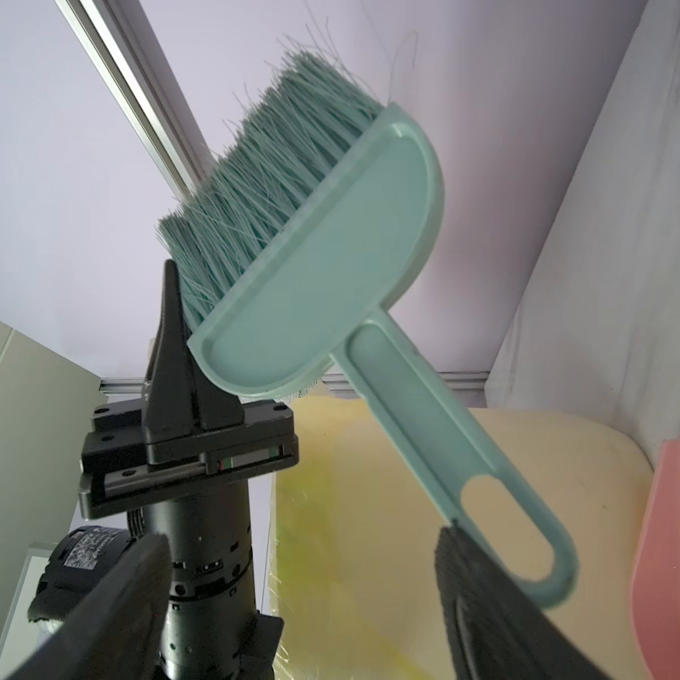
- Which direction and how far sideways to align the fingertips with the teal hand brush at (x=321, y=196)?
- Right 0.9cm
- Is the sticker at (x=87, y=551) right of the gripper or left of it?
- Left
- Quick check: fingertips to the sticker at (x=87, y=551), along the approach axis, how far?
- 8.4cm
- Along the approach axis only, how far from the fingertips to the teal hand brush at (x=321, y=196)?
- 8.4cm
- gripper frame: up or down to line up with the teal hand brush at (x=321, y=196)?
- Up
